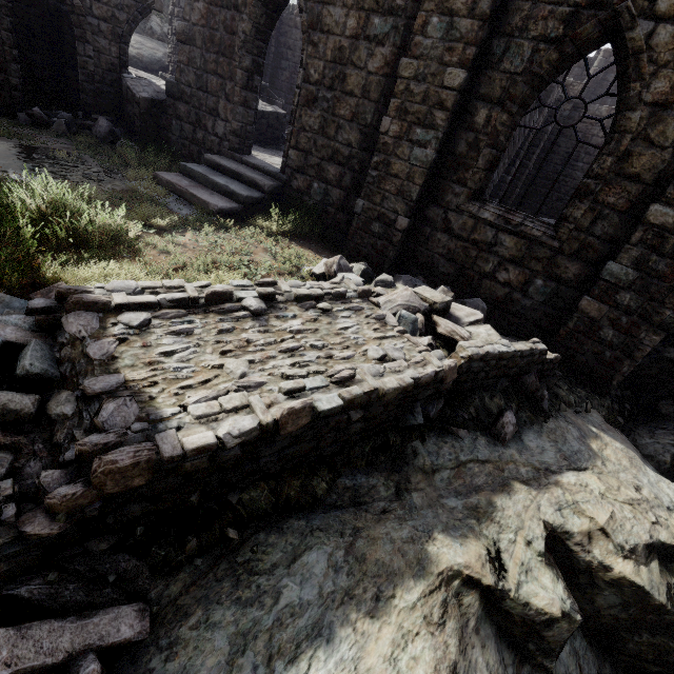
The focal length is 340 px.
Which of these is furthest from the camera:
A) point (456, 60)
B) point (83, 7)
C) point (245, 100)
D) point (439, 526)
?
point (83, 7)

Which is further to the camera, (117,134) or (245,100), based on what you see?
(117,134)

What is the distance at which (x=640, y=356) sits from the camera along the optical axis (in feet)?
19.4

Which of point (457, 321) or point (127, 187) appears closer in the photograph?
point (457, 321)

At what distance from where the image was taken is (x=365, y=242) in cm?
802

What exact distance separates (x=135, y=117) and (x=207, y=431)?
12.6m

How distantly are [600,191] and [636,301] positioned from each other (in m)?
1.98

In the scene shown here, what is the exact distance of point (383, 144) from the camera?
23.4ft

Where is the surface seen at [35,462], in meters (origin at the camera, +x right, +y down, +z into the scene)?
(-1.92, 0.80, 2.15)

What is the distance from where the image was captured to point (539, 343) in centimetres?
499

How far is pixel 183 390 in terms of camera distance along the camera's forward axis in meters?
2.62

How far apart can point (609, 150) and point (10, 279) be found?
8.70 metres

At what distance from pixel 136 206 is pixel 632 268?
9190 millimetres

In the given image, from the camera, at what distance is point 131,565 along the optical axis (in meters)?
2.19

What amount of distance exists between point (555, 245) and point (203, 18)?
34.3 feet

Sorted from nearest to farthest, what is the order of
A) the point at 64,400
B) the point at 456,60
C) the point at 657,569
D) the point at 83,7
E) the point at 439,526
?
the point at 64,400, the point at 439,526, the point at 657,569, the point at 456,60, the point at 83,7

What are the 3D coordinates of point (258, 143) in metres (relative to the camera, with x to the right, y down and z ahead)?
(-3.19, -7.85, 13.69)

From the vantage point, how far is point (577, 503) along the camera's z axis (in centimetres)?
392

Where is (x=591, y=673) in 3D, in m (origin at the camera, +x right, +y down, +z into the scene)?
(2.56, 3.39, 3.39)

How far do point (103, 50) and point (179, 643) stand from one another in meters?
15.4

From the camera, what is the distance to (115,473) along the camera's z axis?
187 cm

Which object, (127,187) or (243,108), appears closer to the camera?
(127,187)

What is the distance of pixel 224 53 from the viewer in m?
8.88
